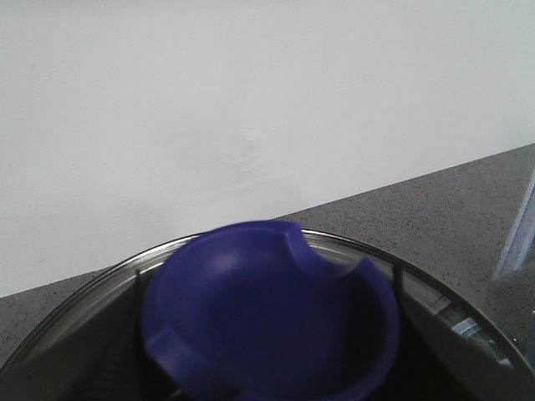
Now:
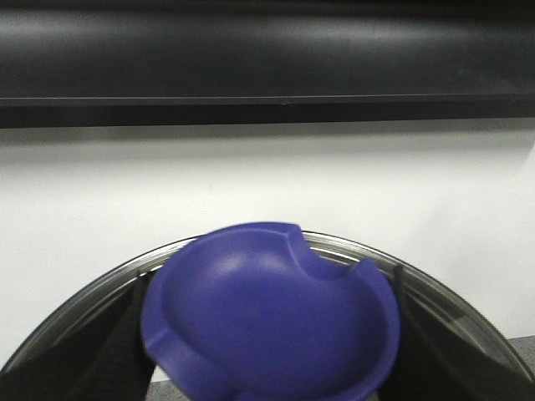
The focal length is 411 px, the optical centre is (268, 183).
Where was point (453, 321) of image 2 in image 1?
moved
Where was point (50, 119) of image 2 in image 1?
out of view
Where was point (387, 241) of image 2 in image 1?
[175, 95]
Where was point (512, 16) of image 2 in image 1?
out of view
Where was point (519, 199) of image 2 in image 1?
[337, 26]
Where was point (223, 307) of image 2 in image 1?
moved
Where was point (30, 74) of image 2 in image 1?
out of view
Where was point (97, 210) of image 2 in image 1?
out of view
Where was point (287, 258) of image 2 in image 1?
moved
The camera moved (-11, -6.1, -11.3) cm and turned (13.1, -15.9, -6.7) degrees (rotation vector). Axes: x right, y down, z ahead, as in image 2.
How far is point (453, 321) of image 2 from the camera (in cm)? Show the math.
Same point in image 1: it moved, so can't triangulate
Depth by eye ≈ 15.6 cm
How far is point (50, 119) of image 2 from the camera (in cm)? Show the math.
Same point in image 1: out of view, so can't triangulate
Depth by eye ≈ 30.7 cm
